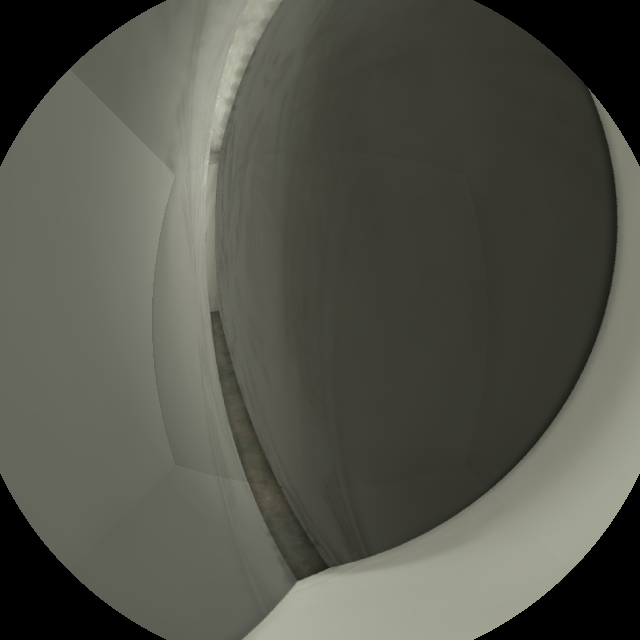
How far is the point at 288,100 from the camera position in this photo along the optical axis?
220 mm

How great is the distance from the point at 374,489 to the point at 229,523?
0.166 m

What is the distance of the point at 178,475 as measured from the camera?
8.9cm

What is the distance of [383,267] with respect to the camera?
0.461 ft

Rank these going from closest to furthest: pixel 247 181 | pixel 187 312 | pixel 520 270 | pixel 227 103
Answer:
pixel 520 270, pixel 187 312, pixel 247 181, pixel 227 103

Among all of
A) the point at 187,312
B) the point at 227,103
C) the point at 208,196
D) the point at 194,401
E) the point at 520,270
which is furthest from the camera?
the point at 208,196

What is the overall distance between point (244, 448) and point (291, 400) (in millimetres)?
1074

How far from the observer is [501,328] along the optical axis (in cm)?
7.5

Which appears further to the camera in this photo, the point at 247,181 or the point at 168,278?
the point at 247,181

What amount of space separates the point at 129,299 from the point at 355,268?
0.525 ft

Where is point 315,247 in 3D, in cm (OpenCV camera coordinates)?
(-0.5, -7.7, 21.8)

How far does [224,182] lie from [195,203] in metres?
0.842

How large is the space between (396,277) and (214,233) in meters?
3.380

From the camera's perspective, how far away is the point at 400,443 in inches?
5.63

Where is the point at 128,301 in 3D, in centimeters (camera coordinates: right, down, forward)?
(-10.4, -1.0, 8.3)

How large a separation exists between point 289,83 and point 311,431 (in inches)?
23.94

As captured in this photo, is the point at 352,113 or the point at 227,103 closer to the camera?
the point at 352,113

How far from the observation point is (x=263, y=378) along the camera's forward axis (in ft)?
1.906

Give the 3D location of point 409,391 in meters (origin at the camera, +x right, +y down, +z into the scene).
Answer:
(0.062, 0.049, 0.133)

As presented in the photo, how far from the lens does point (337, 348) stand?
209 mm

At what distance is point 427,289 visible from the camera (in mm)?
112

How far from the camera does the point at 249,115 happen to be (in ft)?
1.566
